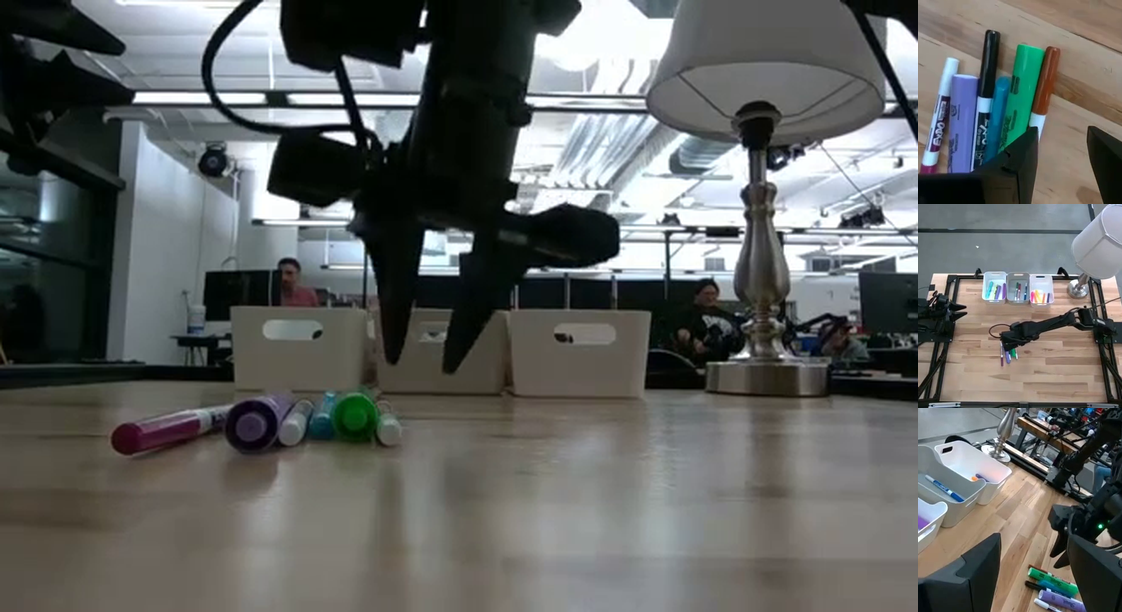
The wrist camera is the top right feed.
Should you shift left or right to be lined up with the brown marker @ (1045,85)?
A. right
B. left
B

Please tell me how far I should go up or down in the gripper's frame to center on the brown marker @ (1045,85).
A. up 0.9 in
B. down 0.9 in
A

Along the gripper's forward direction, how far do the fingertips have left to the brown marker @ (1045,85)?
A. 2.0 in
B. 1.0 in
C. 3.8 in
B

